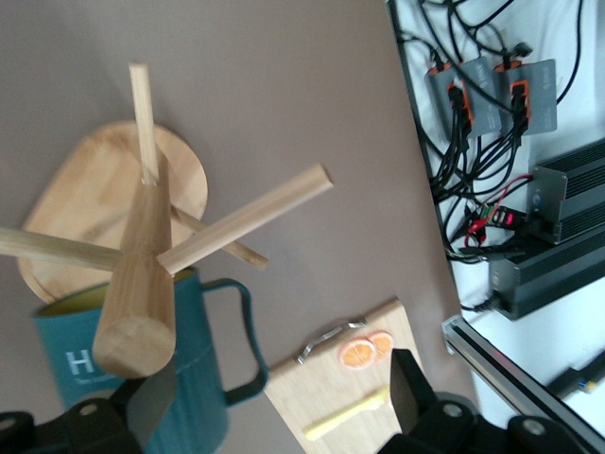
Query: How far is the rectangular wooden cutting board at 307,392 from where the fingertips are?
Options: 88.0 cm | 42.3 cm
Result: 42.3 cm
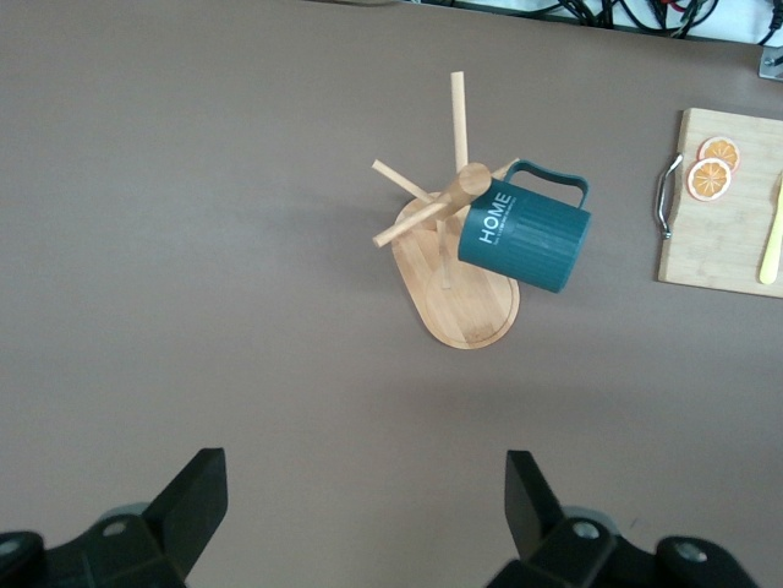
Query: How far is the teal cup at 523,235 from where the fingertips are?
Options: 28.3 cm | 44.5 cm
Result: 28.3 cm
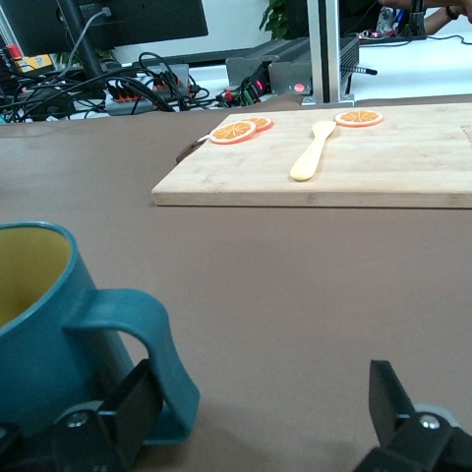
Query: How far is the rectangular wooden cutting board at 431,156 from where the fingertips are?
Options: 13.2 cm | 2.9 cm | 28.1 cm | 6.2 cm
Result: 28.1 cm
